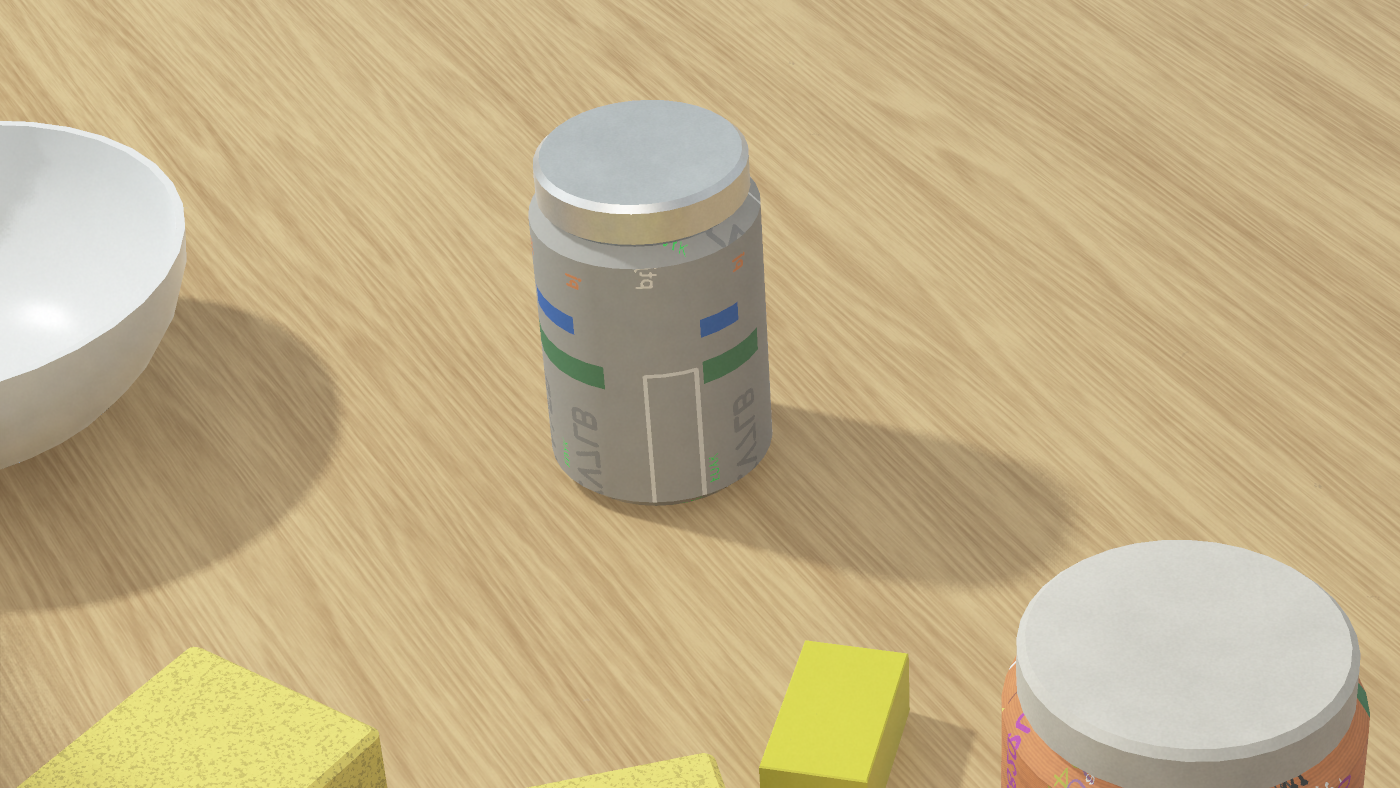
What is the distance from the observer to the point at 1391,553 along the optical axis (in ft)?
3.099

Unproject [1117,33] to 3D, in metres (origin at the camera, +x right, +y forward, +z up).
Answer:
(0.169, 1.225, 0.146)

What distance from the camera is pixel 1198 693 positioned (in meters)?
0.689

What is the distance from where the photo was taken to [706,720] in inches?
35.37

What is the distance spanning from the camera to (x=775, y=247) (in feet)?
3.636

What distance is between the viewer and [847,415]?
3.347 ft

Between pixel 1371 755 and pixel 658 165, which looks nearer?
pixel 1371 755

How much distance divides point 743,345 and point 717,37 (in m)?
0.310

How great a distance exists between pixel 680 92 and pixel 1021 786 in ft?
1.792

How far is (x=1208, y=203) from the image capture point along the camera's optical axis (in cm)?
111.6

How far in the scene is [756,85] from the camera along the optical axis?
1.206 meters

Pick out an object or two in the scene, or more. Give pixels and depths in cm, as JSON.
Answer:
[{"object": "jar", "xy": [651, 301], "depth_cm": 93.2}]

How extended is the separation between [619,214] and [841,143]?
264 millimetres

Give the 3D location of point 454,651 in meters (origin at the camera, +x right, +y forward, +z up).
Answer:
(-0.076, 0.931, -0.079)

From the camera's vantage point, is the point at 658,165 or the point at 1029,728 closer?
the point at 1029,728

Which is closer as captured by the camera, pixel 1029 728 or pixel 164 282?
pixel 1029 728

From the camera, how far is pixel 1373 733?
87.8cm

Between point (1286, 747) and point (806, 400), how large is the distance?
373 millimetres
